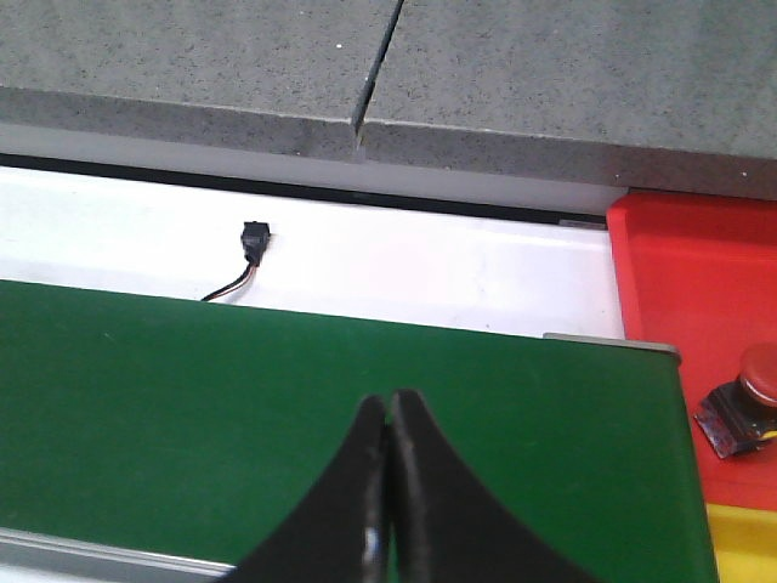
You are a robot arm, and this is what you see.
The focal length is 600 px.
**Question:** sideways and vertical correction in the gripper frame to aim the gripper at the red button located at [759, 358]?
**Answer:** You'd move 20.7 centimetres right and 9.2 centimetres down.

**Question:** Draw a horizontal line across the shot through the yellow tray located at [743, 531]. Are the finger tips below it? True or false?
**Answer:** False.

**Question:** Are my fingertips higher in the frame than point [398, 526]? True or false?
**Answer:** True.

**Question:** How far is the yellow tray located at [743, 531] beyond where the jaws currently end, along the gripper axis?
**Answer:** I'd say 16.6 centimetres.

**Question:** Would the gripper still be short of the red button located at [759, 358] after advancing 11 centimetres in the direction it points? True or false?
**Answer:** True.

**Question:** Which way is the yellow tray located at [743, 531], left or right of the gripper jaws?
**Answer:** My answer: right.

